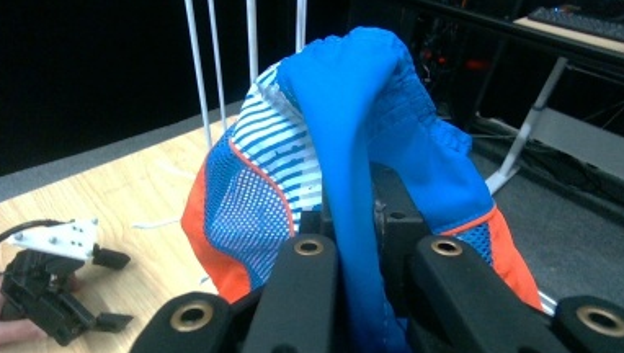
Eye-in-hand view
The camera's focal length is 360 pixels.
Is the separation between the blue cap at (335, 144) and the camera under 0.17 m? (Y/N) Y
Looking at this photo, is the spot at (260, 214) farther from the camera than the spot at (595, 164)? (Y/N) N
Give me the direct distance from the blue cap at (335, 144) to the spot at (600, 5). Give it in metres. 1.7 m
How much farther from the viewer is the spot at (582, 169) than the spot at (530, 242)? Give it in metres. 0.4 m
Estimate the true distance between the spot at (260, 214) and the spot at (582, 169). Give it in metres. 2.1 m
What's the range from the camera to the spot at (394, 178)? Give it in metres. 0.1 m
